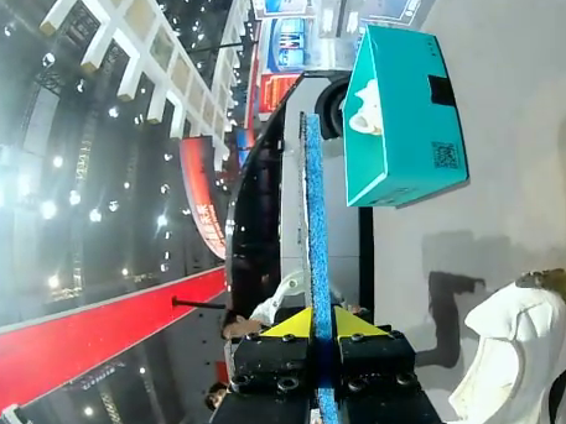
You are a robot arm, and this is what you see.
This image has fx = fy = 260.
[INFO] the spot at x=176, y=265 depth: 21 feet.
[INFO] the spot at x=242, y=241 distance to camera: 9 feet.
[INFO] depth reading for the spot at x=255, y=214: 9 feet.
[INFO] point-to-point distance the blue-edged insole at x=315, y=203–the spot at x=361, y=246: 9 feet.
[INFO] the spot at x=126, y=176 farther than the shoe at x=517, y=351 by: 16 feet.
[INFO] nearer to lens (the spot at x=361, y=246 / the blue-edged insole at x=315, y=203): The blue-edged insole at x=315, y=203.
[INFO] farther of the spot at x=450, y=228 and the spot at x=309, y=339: The spot at x=450, y=228.
